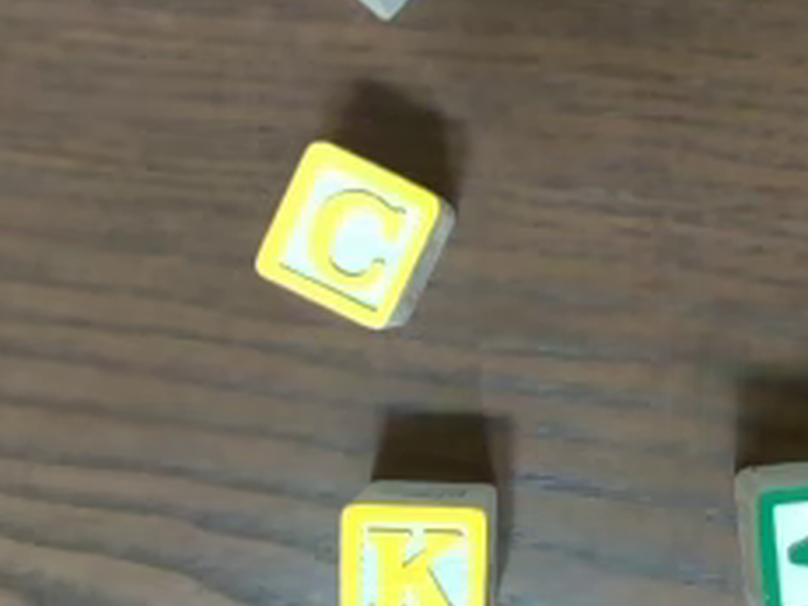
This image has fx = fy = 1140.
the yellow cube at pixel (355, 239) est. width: 3.3 centimeters.
